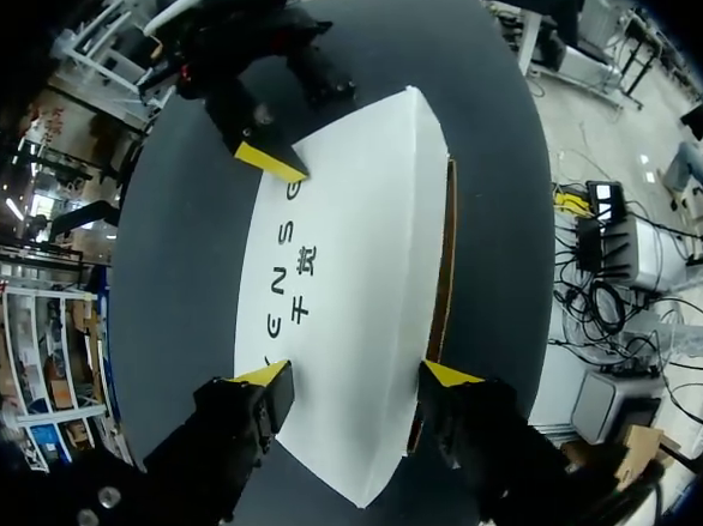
> How far away does the point at 299,386 sit from the point where this was shot in inches? Leave out the unit.
4.5
> How far away does the point at 294,358 sit from the point where this was shot in inches? Leave out the unit.
4.8
> How far away does the point at 230,264 sit from the point where this was shot in inches? Leave out the unit.
9.4
> How far away does the lid seen at 356,245 sit from the point where this was shot in inches? Leave out the unit.
4.2
> How far away does the point at 328,270 sit from the point where this was shot in inches? Leave out the unit.
4.5
> How far away does the point at 185,362 sit from the point where this was shot in inches? Leave out the unit.
9.8
> What is the true 3D distance from the point at 185,362 to the lid seen at 356,245 in inches? Leave out the unit.
11.2
> Let me know the depth of the point at 344,216. (in inches) Leave out the unit.
4.4
